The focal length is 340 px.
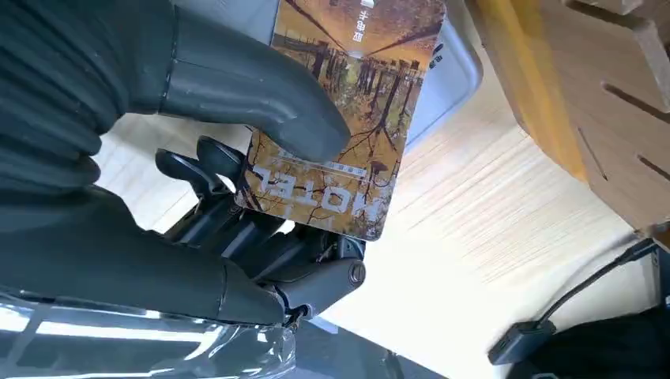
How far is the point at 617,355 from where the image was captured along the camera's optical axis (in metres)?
0.386

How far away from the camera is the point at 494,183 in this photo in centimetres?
24.9

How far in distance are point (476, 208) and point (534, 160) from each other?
52 millimetres

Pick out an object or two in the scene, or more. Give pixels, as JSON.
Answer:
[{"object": "card", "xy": [348, 118]}]

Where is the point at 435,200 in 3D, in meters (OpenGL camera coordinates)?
(0.074, -0.006, -0.251)

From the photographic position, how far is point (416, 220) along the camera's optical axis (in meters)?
0.259

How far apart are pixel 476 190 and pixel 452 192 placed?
0.019 metres

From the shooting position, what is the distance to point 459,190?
0.248 m

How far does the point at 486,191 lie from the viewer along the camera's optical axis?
25.2 cm

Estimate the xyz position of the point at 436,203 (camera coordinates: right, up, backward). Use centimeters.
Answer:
(7.5, -0.8, -25.2)

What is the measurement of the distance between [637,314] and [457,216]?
344 mm

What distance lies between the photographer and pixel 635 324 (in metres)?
0.406

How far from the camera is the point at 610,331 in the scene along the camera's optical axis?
1.323 ft

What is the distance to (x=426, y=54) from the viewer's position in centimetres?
12.0
